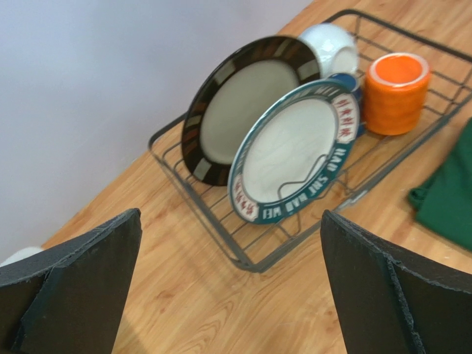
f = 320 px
**Question:** Which way should a virtual pan shift the view, right or left, so that the white bowl at (326, 37) drifts toward the edge?
**Answer:** left

**Question:** If the white bowl at (326, 37) were shoved to the left across the picture, would it head toward the middle or the edge?
**Answer:** the middle

